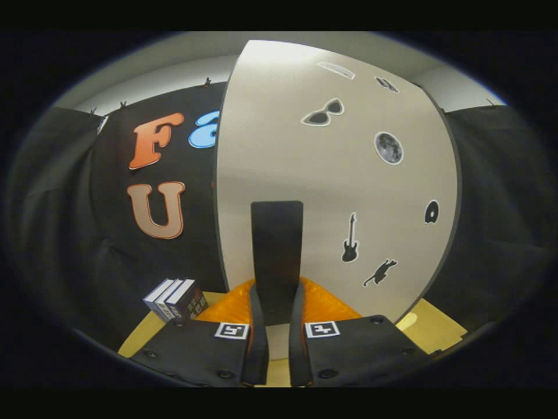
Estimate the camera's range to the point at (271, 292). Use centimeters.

Its depth is about 12.1cm.

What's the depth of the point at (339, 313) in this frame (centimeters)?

I'd estimate 8.6cm.

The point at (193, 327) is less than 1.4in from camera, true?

No

